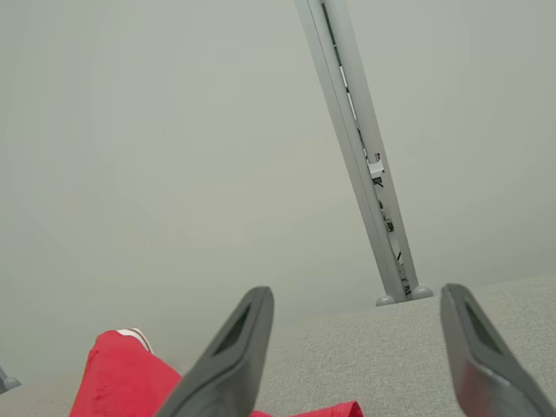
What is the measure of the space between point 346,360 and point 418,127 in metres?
0.428

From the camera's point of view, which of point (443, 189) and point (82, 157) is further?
point (82, 157)

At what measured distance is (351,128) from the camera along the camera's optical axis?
2.265 feet

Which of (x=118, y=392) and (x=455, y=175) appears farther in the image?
(x=455, y=175)

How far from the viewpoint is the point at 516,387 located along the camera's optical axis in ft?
0.210

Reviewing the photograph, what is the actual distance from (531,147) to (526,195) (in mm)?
76

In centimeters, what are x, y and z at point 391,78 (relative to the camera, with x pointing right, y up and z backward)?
(17.6, 20.1, -65.1)

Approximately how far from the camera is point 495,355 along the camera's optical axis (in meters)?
0.072

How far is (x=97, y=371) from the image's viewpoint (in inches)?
15.91

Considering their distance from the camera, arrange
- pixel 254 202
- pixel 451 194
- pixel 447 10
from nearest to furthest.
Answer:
pixel 447 10 < pixel 451 194 < pixel 254 202

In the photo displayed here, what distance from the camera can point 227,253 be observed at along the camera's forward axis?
0.810m

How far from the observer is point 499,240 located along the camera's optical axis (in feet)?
2.171

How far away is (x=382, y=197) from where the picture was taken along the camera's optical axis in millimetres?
709

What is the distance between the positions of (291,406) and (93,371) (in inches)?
7.73

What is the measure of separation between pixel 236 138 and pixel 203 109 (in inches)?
2.72

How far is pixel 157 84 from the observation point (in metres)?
0.754

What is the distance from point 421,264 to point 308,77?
1.214 feet

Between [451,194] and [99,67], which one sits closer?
[451,194]

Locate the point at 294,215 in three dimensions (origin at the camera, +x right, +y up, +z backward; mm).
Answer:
(30, -13, -753)

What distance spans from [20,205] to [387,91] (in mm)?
727

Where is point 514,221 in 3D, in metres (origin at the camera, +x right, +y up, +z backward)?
(0.394, -0.017, -0.645)

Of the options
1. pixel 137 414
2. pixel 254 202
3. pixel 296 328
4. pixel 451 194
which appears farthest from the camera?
pixel 254 202

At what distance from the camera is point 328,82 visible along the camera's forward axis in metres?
0.680
